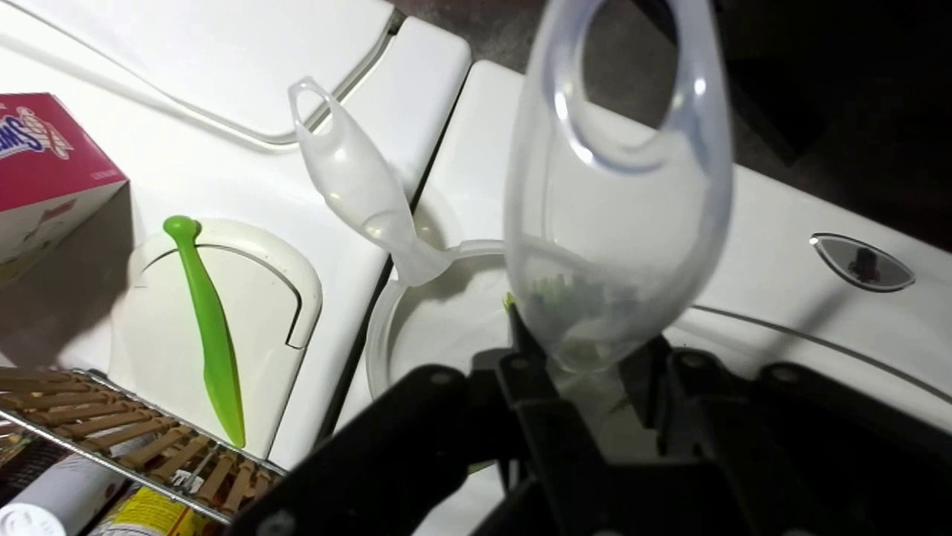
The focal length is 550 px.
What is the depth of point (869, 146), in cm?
116.4
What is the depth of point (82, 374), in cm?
38.7
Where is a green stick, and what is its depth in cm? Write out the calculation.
Location: (215, 339)
Edge pixels: (179, 215), (240, 447)
Span in the image = √((240 − 179)² + (447 − 215)²) = 240 px
Real span ≈ 17.5 cm
Depth = focal length × real span / span in the image = 550 × 17.5 / 240 = 40.1 cm
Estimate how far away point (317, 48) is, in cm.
38.2
